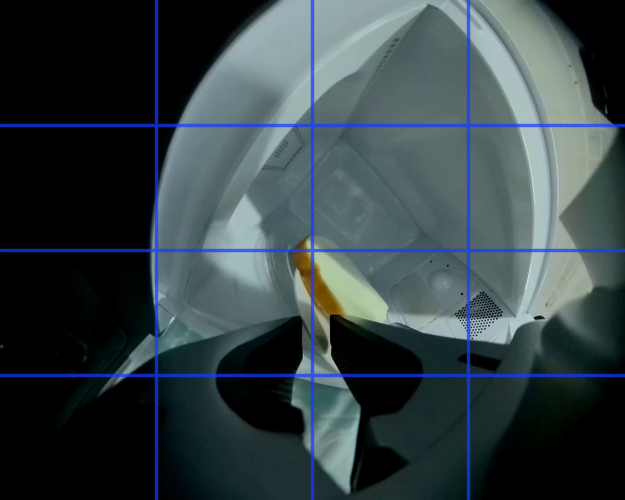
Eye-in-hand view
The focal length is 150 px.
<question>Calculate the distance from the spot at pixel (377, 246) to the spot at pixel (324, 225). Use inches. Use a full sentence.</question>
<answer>The actual distance between the spot at pixel (377, 246) and the spot at pixel (324, 225) is close to 5.1 in.</answer>
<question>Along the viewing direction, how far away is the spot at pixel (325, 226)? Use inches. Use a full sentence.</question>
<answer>The camera depth at the spot at pixel (325, 226) is 11.8 in.</answer>
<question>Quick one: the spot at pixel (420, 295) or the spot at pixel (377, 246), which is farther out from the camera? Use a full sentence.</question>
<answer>Between the spot at pixel (420, 295) and the spot at pixel (377, 246), the one that lies farther from the camera is the spot at pixel (377, 246).</answer>
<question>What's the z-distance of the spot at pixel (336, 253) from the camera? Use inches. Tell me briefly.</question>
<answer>The depth of the spot at pixel (336, 253) is 6.3 in.</answer>
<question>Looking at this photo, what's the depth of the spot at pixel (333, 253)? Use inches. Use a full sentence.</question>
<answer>Measured from the camera, the spot at pixel (333, 253) is 6.1 in away.</answer>
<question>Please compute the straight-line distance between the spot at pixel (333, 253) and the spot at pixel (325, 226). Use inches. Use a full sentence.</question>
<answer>The real-world distance between the spot at pixel (333, 253) and the spot at pixel (325, 226) is approximately 6.0 in.</answer>
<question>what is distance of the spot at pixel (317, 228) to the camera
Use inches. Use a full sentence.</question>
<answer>From the viewpoint of this photo, the spot at pixel (317, 228) is 11.8 in away.</answer>
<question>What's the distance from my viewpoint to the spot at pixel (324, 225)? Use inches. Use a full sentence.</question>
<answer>Judging by eye, the spot at pixel (324, 225) is 11.8 in from the camera.</answer>
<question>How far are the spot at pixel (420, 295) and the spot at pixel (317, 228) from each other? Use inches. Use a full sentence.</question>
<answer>A straight line from the spot at pixel (420, 295) to the spot at pixel (317, 228) would be 9.1 in long.</answer>
